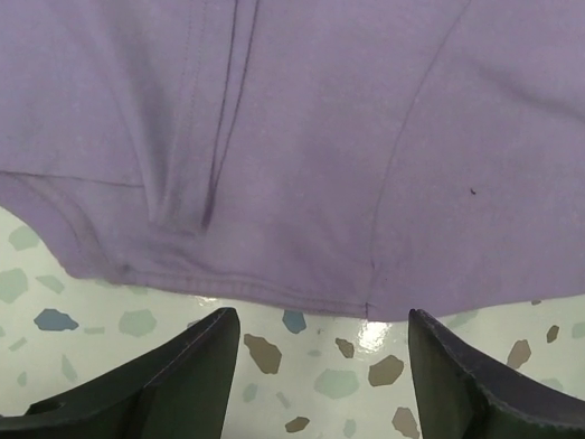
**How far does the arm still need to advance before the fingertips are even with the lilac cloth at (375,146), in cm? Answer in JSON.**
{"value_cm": 10.0}

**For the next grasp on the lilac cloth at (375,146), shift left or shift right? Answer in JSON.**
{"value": "right"}

